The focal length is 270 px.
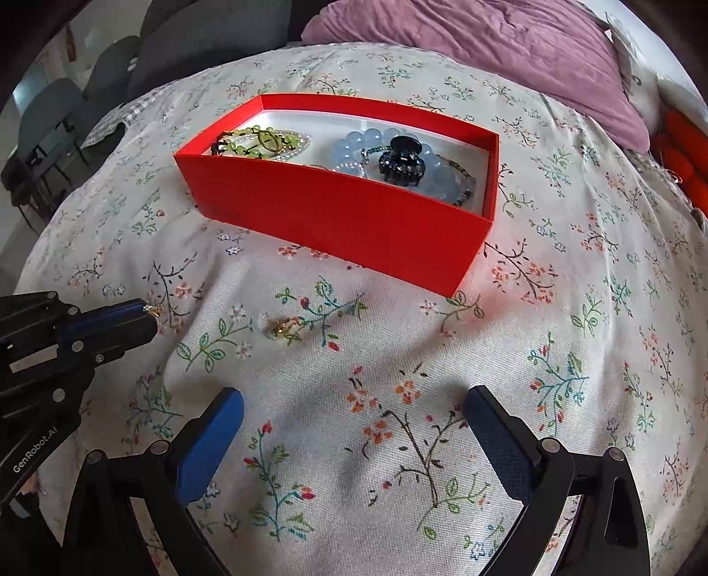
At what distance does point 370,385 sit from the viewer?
111 mm

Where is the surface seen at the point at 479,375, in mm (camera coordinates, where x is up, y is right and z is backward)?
(-28, 55, -110)

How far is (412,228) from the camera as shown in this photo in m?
0.107

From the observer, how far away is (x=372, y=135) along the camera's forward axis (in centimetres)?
13.8

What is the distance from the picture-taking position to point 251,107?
154 mm

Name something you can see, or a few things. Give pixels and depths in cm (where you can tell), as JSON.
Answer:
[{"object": "green bead bracelet", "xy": [248, 139]}, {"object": "bedspread", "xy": [279, 329], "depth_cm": 12.5}, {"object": "blue bead bracelet", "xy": [354, 146]}]

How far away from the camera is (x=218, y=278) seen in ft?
0.454

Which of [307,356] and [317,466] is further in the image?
[307,356]

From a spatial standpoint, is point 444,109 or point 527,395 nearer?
point 527,395

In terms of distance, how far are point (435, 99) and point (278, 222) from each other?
0.241m

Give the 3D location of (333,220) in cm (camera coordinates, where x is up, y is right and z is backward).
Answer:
(4.3, -1.0, -12.3)

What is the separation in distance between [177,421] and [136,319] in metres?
0.055

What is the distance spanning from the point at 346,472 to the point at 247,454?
4.4 cm

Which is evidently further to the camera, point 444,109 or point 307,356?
point 444,109

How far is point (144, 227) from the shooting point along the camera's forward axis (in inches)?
6.25

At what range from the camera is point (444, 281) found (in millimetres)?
126

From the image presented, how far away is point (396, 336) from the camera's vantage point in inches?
4.82

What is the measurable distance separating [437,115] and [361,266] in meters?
0.108
